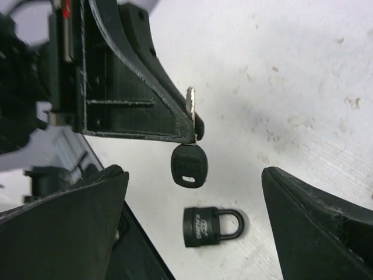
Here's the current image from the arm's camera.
So how far away from us is the black padlock at pixel 210,225 in this picture?
A: 35.0 cm
B: 53.1 cm
Answer: A
how much to nudge the hand left or right for the black padlock at pixel 210,225
Answer: right: 1.9 cm
